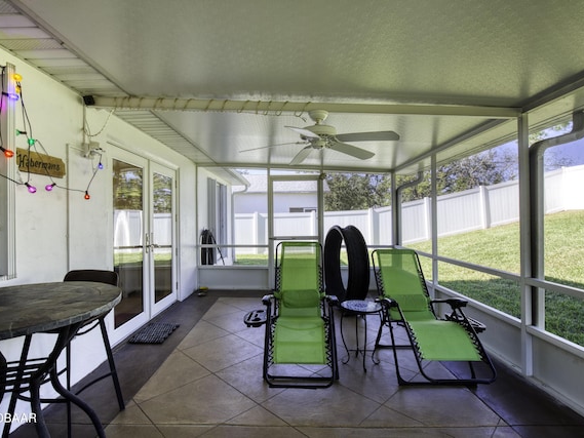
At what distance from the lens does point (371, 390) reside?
2.64m

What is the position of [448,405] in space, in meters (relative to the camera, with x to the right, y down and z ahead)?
(1.25, 1.50, 2.44)

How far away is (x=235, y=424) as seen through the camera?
2.17 metres

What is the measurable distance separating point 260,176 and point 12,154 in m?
4.90

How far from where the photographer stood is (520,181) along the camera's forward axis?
9.86 feet

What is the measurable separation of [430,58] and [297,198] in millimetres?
4383

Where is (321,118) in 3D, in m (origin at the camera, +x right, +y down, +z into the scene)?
(0.27, -0.93, 2.77)

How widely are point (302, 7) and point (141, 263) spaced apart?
12.1 ft

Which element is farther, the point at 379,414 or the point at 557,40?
the point at 379,414

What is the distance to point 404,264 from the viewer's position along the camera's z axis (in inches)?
148

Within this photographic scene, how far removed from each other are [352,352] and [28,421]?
292 cm

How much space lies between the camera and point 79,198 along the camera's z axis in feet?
9.01

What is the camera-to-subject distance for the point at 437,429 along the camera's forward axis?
215cm

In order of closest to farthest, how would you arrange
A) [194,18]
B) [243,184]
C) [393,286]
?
[194,18] → [393,286] → [243,184]

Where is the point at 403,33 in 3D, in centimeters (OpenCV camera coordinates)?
(66, -111, 181)

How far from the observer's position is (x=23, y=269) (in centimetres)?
214

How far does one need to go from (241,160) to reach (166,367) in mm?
4082

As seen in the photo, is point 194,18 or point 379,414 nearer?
point 194,18

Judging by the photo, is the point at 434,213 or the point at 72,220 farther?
the point at 434,213

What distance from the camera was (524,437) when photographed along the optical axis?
2090 mm

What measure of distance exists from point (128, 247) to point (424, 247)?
5682 millimetres

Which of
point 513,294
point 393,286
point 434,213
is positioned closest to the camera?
point 393,286

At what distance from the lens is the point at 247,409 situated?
2337mm
